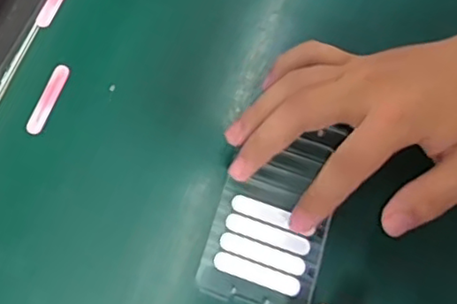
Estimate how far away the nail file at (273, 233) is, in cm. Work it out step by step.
Edge pixels: (226, 220), (310, 249)
Real size ≈ 5.4 cm
Size in pixels = √((310 − 226)² + (249 − 220)²) = 89 px
Focal length ≈ 610 px
Depth = focal length × real size / size in pixels = 610 × 5.4 / 89 = 37.0 cm
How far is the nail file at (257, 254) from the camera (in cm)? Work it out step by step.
Edge pixels: (220, 239), (305, 269)
Real size ≈ 5.4 cm
Size in pixels = √((305 − 220)² + (269 − 239)²) = 90 px
Depth = focal length × real size / size in pixels = 610 × 5.4 / 90 = 36.6 cm
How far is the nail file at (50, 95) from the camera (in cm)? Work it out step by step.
Edge pixels: (65, 65), (30, 134)
Real size ≈ 5.3 cm
Size in pixels = √((65 − 30)² + (134 − 65)²) = 77 px
Depth = focal length × real size / size in pixels = 610 × 5.3 / 77 = 42.0 cm
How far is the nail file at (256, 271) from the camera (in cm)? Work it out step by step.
Edge pixels: (213, 258), (300, 290)
Real size ≈ 5.4 cm
Size in pixels = √((300 − 213)² + (290 − 258)²) = 93 px
Depth = focal length × real size / size in pixels = 610 × 5.4 / 93 = 35.4 cm
